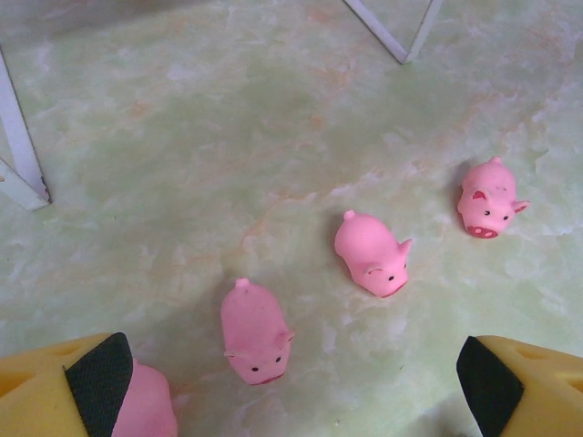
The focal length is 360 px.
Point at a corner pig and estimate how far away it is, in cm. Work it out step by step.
Position in the image: (488, 207)
Endpoints: (470, 169), (504, 228)
Size in pixels = √((504 − 470)² + (228 − 169)²) = 68 px
Physical size ≈ 4.2 cm
Depth = focal length × physical size / size in pixels = 360 × 4.2 / 68 = 22.2 cm
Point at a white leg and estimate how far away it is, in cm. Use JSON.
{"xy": [23, 186], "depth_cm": 18.5}
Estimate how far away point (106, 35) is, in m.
0.274
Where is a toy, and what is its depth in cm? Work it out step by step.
Position in the image: (375, 259)
Endpoints: (337, 232), (407, 276)
Size in pixels = √((407 − 337)² + (276 − 232)²) = 83 px
Physical size ≈ 4.4 cm
Depth = focal length × physical size / size in pixels = 360 × 4.4 / 83 = 19.1 cm
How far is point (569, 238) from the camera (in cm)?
23.0
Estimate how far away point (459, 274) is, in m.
0.213
